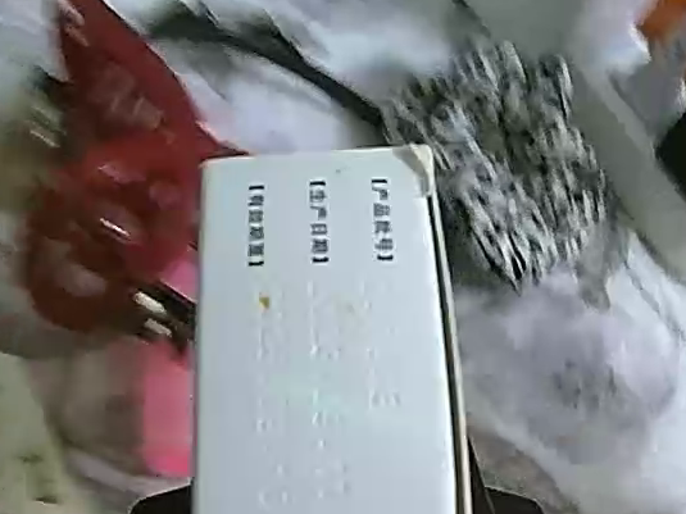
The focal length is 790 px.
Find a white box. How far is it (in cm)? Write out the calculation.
Position in the image: (327, 358)
Opposite edges: (196, 376), (456, 369)
Apparent span = sqrt((456 - 196)^2 + (376 - 369)^2) = 260 px
True span ≈ 2.5 cm
Distance = focal length * true span / apparent span = 790 * 2.5 / 260 = 7.6 cm
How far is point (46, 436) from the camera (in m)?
0.195
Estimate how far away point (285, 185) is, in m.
0.085
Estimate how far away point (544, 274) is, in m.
0.264
